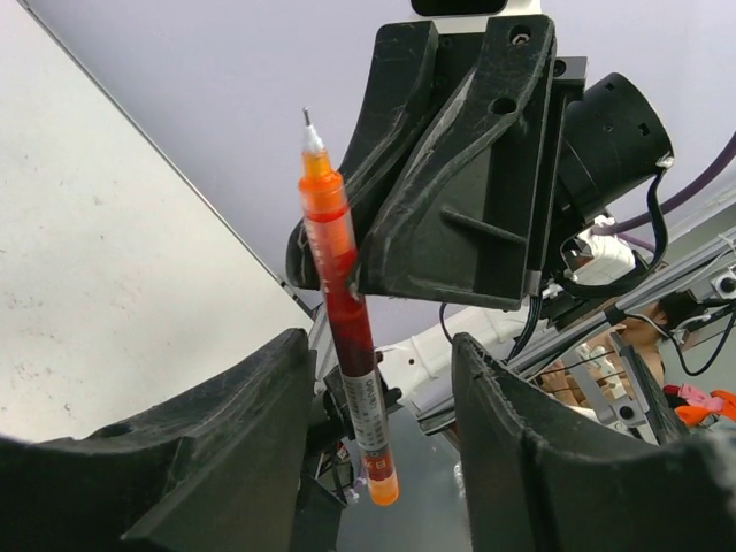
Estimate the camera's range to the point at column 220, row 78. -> 77.0 centimeters
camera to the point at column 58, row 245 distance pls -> 50.8 centimeters
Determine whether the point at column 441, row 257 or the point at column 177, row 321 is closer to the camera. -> the point at column 441, row 257
